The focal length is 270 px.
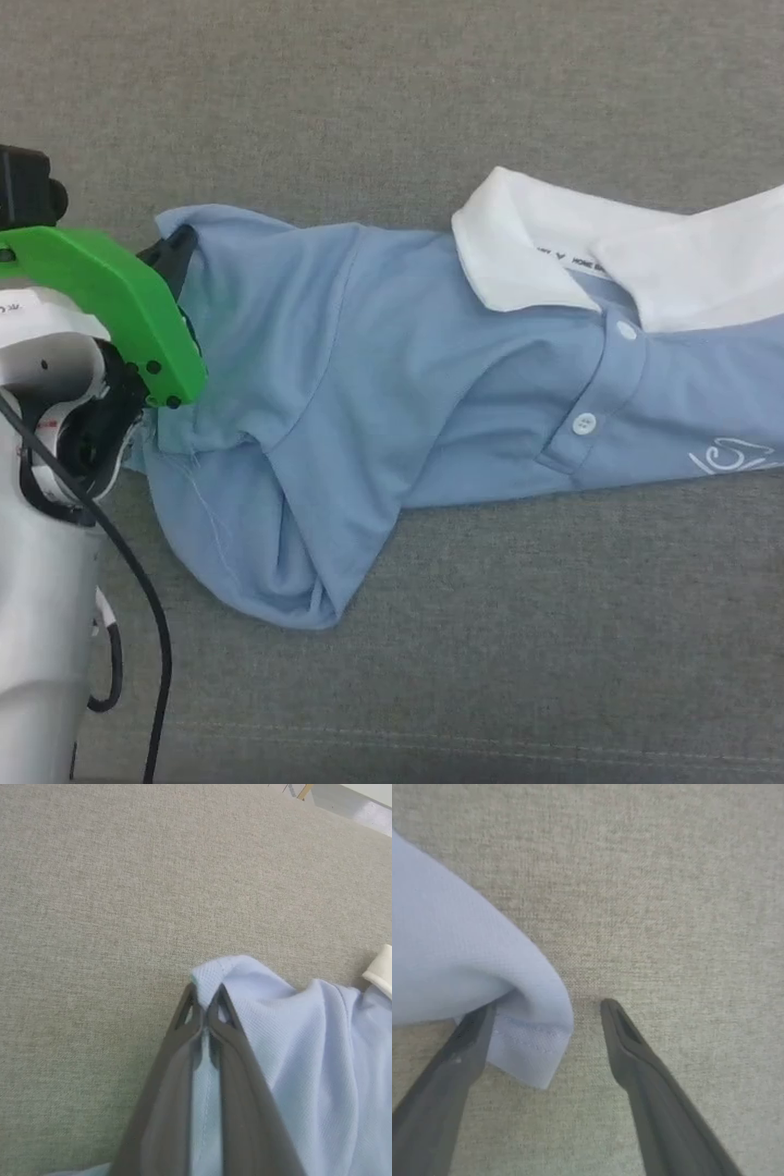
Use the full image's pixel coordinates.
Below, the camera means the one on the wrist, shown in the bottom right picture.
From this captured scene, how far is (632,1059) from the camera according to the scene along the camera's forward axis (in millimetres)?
81

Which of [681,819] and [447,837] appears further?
[681,819]

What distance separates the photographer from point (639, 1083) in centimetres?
7.7

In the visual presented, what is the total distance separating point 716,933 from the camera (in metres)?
0.12

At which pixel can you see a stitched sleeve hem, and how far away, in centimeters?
[531, 1045], 10.0 centimeters

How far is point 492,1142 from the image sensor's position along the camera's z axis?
100 millimetres

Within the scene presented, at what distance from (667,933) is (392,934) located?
10.1 centimetres

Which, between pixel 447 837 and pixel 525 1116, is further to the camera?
pixel 525 1116

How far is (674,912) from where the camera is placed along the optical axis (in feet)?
0.38

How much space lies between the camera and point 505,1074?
0.330 ft

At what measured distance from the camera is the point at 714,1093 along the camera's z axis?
0.440 feet

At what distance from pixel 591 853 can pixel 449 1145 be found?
10.6 cm

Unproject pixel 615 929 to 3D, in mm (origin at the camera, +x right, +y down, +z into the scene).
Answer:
(11, -20, 109)

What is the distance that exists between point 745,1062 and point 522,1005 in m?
0.11

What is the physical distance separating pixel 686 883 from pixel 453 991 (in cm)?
10.1

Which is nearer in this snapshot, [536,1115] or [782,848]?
[536,1115]

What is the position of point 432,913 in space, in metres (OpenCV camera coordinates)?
(-0.047, -0.020, 0.075)

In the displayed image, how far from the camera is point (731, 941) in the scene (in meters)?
0.13
